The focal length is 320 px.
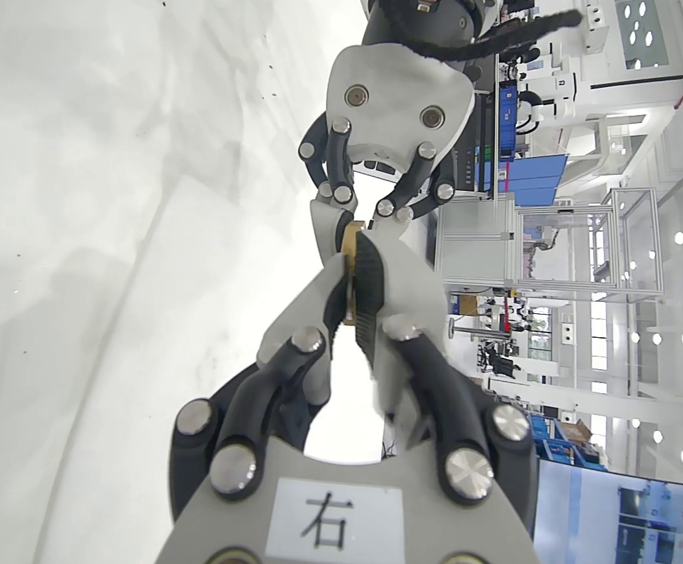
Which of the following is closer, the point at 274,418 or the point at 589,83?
the point at 274,418

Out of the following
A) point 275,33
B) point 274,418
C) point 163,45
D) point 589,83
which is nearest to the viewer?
point 274,418

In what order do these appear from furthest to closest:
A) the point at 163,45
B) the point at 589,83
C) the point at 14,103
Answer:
1. the point at 589,83
2. the point at 163,45
3. the point at 14,103

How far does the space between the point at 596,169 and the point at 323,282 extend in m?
6.787

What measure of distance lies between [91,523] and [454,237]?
3.241m

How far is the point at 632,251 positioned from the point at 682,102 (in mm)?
3633

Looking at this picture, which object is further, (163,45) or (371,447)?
(371,447)

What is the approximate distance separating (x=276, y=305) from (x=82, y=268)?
0.150 metres

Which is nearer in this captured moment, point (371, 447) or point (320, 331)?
point (320, 331)

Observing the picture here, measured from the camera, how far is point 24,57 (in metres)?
0.123

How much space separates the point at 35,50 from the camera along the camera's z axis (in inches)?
4.95

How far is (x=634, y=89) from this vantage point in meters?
4.317

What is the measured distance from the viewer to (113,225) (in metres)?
0.166

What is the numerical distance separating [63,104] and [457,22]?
20.6 centimetres

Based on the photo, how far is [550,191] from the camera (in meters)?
4.423

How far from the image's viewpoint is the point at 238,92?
230 millimetres

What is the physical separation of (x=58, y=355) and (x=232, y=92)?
204 mm

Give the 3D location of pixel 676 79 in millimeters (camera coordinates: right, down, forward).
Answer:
(4909, -2906, 3989)

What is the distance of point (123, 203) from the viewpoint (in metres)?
0.170

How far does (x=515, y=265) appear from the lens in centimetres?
281.7

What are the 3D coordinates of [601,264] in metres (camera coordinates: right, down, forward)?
(2.283, -0.152, 2.709)

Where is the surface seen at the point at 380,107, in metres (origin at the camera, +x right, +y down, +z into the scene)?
(0.020, -0.087, 0.150)

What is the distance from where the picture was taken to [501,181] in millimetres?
2874
